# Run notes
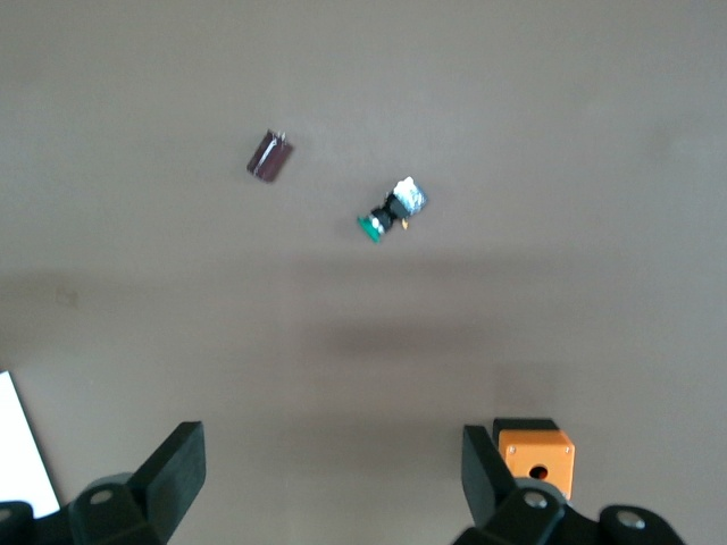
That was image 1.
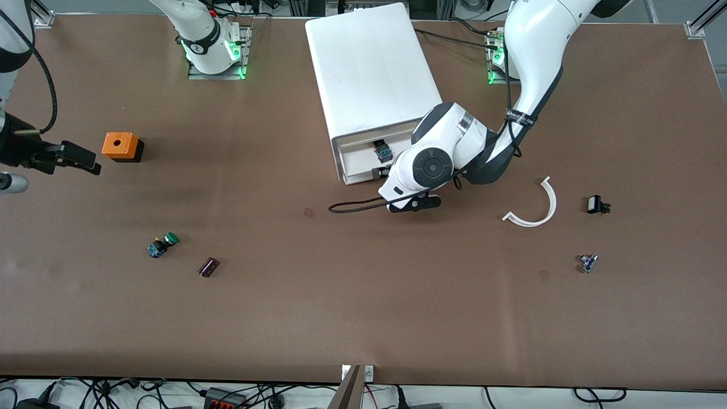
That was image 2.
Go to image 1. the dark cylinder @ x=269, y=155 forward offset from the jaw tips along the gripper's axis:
34.4 cm
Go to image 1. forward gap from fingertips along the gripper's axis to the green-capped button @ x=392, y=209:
34.0 cm
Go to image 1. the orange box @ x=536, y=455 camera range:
50.1 cm
